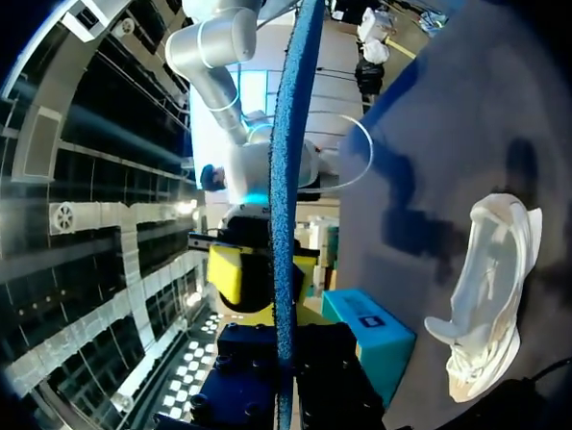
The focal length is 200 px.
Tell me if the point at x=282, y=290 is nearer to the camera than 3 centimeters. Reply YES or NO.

NO

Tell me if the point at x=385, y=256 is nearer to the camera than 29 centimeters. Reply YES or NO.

NO

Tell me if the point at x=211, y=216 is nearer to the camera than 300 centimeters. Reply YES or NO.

YES

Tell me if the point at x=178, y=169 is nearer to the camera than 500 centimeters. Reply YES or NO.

NO

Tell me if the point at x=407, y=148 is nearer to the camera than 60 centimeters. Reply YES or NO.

YES

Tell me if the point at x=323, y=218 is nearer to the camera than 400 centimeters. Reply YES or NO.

YES

